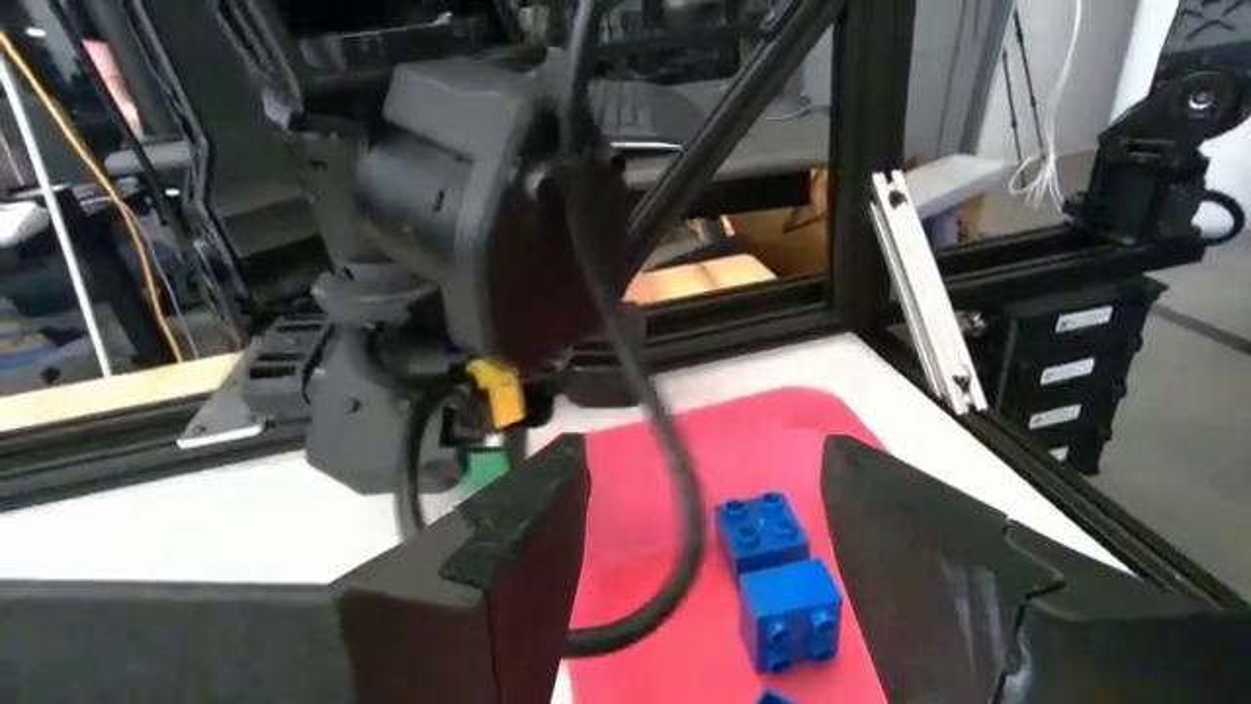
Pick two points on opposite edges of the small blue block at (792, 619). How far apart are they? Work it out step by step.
Actual span: about 3.3 cm
Endpoints: (780, 565), (801, 659)
Apparent span = sqrt((801 - 780)^2 + (659 - 565)^2) = 96 px
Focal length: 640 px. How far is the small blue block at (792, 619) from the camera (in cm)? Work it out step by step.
Distance = focal length * actual span / apparent span = 640 * 3.3 / 96 = 22.0 cm
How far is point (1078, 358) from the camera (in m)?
0.475
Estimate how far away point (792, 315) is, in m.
0.441
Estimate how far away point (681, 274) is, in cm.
55.9
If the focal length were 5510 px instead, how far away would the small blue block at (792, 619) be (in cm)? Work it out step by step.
Distance = focal length * actual span / apparent span = 5510 * 3.3 / 96 = 189.4 cm
